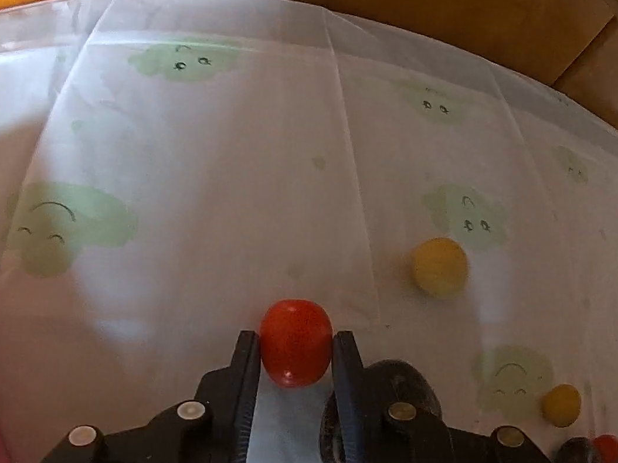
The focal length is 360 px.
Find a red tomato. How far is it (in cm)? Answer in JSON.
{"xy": [295, 334], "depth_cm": 11.4}
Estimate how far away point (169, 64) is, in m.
0.180
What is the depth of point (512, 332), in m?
0.167
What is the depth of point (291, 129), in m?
0.180
